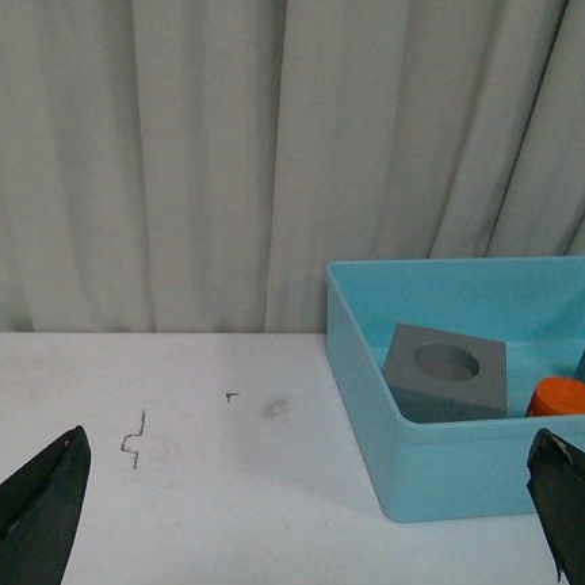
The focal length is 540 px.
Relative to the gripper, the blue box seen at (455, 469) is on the right.
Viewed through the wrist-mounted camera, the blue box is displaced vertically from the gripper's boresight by 19.4 centimeters down.
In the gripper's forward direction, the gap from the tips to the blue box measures 18.1 centimeters.
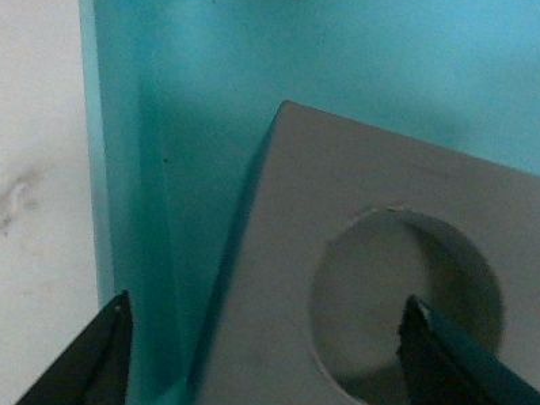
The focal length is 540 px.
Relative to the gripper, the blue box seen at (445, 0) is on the right.
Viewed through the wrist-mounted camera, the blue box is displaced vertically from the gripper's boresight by 1.9 centimeters up.
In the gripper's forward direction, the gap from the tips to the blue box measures 17.8 centimeters.
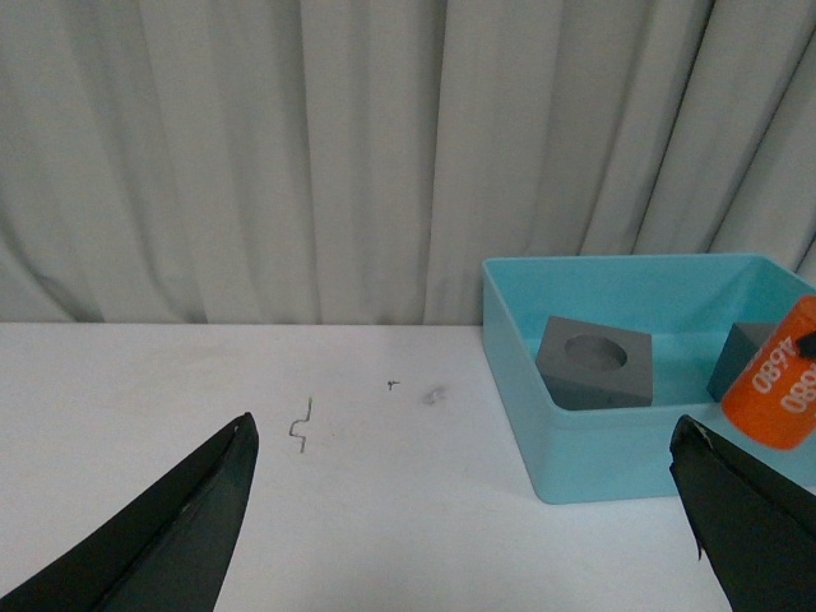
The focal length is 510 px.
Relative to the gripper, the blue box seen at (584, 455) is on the right.
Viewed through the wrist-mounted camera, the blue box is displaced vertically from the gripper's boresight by 19.5 centimeters down.
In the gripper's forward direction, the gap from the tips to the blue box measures 18.1 centimeters.
